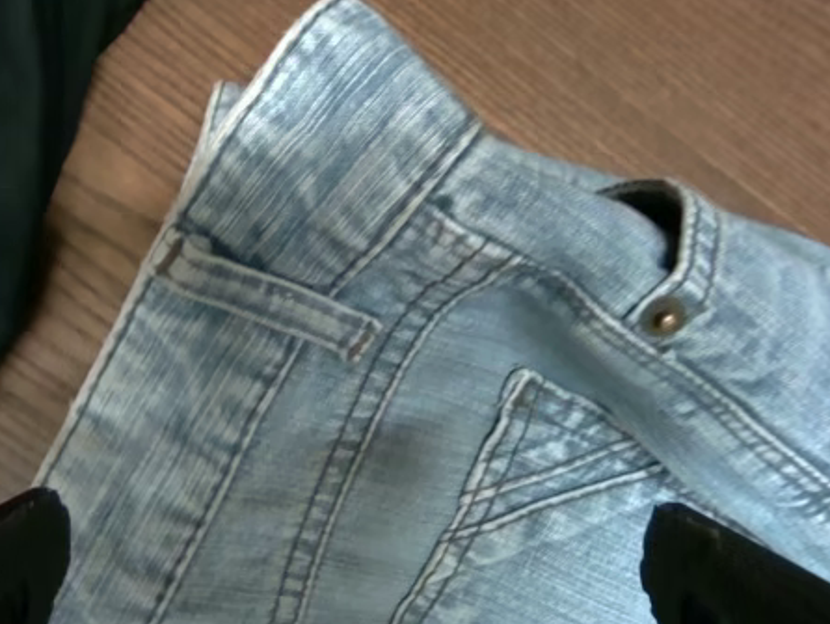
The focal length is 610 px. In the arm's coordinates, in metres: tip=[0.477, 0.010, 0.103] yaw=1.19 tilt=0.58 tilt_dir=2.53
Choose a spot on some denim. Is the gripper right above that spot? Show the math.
Denim: pixel (393, 418)
Where the gripper would land: (310, 451)
Gap right in the image ≈ 0.026 m
Gap up in the image ≈ 0.010 m
Image right, in the arm's axes = (cos(yaw), sin(yaw)) = (cos(1.19), sin(1.19)) = (0.372, 0.928)
Image up, in the arm's axes = (-sin(yaw), cos(yaw)) = (-0.928, 0.372)
Move = gap right × image right + gap up × image up = 0.026 × (0.372, 0.928) + 0.010 × (-0.928, 0.372) = (0.000, 0.028) m
New position = tip + move = (0.477, 0.010) + (0.000, 0.028) = (0.477, 0.038) m
Length of the move = √(0.000² + 0.028²) = 0.028 m
Lined up (within 0.02 m)? 0.028 ≥ 0.02, so no
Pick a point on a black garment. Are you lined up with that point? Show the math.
Black garment: pixel (43, 23)
Where the gripper would land: (310, 451)
Gap right in the image ≈ -0.082 m
Gap up in the image ≈ 0.124 m
Image right, in the arm's axes = (cos(yaw), sin(yaw)) = (cos(1.19), sin(1.19)) = (0.372, 0.928)
Image up, in the arm's axes = (-sin(yaw), cos(yaw)) = (-0.928, 0.372)
Move = gap right × image right + gap up × image up = -0.082 × (0.372, 0.928) + 0.124 × (-0.928, 0.372) = (-0.146, -0.030) m
New position = tip + move = (0.477, 0.010) + (-0.146, -0.030) = (0.331, -0.020) m
Length of the move = √((-0.146)² + (-0.030)²) = 0.149 m
Lined up (within 0.02 m)? 0.149 ≥ 0.02, so no
